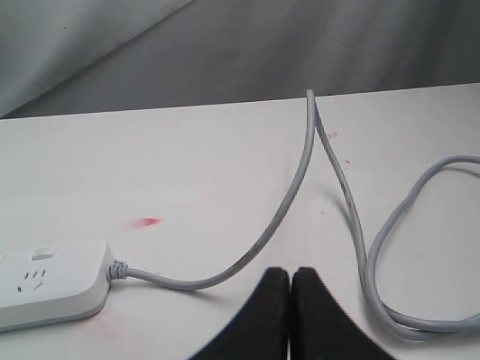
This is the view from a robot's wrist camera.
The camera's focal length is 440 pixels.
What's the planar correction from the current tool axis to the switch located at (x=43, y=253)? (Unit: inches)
The sideways and vertical offset from the gripper's axis to the switch located at (x=43, y=253) is 7.8 inches to the left and 3.8 inches down.
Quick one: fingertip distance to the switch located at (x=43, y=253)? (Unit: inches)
The Euclidean distance from the gripper fingertips to the switch located at (x=43, y=253) is 12.6 inches.
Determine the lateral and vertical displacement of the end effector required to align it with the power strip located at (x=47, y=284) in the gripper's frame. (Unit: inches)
The alignment correction needed for the power strip located at (x=47, y=284) in gripper coordinates is 7.0 inches to the left and 4.2 inches down.
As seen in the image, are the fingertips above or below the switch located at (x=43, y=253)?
In the image, the fingertips are below the switch located at (x=43, y=253).
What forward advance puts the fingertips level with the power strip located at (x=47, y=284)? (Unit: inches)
Along the tool axis, the power strip located at (x=47, y=284) sits beyond the tool tip by 7.7 inches.
